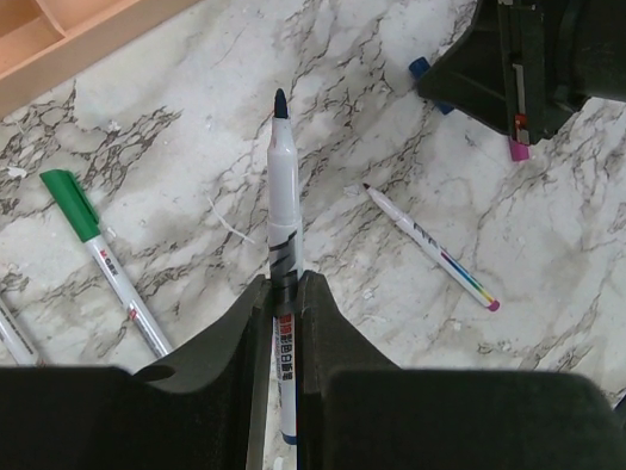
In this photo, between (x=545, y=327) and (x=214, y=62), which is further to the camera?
(x=545, y=327)

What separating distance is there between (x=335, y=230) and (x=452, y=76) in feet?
0.387

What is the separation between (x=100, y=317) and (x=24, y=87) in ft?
0.412

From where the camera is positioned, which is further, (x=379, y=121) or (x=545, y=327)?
(x=545, y=327)

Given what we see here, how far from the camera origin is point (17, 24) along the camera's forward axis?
0.230 metres

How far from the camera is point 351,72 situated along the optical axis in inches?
11.99

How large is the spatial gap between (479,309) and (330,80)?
191 millimetres

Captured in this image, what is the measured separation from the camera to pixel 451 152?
1.077 ft

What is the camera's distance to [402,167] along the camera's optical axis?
31.6 cm

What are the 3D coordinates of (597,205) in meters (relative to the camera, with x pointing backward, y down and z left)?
(-0.371, -0.023, -0.227)

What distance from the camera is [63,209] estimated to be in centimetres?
24.3

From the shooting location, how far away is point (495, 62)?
248 mm

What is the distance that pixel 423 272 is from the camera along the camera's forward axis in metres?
0.321

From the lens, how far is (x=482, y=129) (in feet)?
1.104

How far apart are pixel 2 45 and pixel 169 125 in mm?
89

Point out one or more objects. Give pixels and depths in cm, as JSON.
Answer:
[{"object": "dark-tipped pen", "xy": [281, 191], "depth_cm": 12.8}]

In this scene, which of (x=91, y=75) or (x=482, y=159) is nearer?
(x=91, y=75)

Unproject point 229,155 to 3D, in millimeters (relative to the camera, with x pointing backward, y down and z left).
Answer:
(-280, -48, 50)
